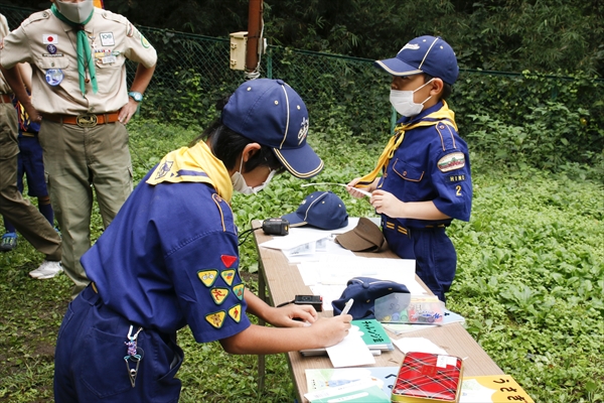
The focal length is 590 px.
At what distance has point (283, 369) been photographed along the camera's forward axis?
3252 millimetres

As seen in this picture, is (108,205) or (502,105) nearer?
(108,205)

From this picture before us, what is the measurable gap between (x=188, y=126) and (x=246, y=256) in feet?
15.7

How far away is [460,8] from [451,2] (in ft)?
1.27

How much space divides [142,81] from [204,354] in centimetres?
178

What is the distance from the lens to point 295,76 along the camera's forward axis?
28.7 feet

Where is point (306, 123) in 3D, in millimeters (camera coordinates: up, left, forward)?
(220, -13, 1678)

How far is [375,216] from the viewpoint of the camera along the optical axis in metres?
5.05

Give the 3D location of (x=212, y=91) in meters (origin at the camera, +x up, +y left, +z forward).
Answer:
(1.68, 1.36, 9.08)

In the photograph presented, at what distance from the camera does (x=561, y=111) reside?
8055mm

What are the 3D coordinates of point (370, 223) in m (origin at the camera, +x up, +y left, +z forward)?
(-0.10, -0.31, 2.67)

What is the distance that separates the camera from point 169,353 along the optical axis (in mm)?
1626

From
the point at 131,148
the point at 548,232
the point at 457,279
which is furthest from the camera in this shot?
the point at 131,148

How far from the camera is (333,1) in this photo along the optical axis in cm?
1043

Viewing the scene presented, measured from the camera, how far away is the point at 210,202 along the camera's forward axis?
147 cm

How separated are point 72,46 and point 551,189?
17.4 feet

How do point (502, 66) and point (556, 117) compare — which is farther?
point (502, 66)

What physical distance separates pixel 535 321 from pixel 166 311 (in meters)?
2.89

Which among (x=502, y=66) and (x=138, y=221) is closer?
(x=138, y=221)

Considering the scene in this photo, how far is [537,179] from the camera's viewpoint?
6.99 m

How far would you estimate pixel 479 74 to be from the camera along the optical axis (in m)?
8.67

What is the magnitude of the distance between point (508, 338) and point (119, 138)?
2622 mm

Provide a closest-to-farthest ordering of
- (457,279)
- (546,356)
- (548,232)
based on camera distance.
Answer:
(546,356) → (457,279) → (548,232)
